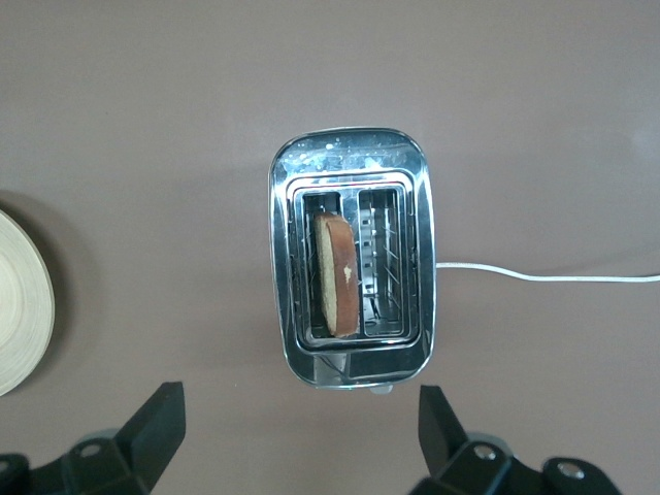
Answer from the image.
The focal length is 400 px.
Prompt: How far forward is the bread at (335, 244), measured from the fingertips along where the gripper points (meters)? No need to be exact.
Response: 0.16 meters

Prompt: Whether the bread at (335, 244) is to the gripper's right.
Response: yes

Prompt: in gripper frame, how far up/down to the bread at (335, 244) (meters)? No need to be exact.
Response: up by 0.04 meters

